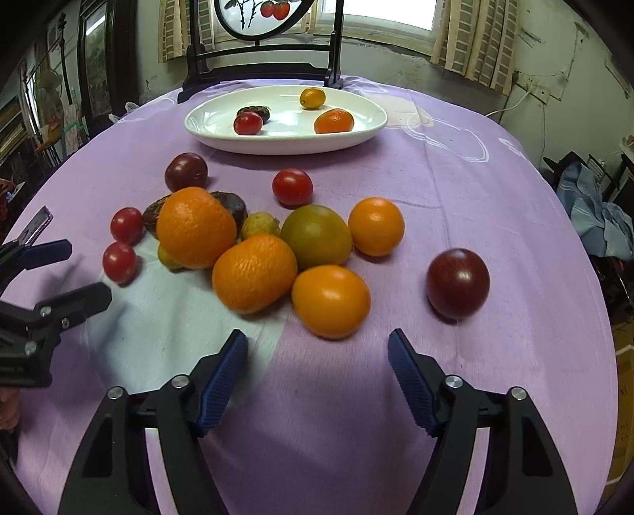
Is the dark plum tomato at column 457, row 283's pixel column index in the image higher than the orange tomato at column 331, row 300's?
yes
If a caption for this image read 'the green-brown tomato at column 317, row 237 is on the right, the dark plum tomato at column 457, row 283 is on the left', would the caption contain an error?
yes
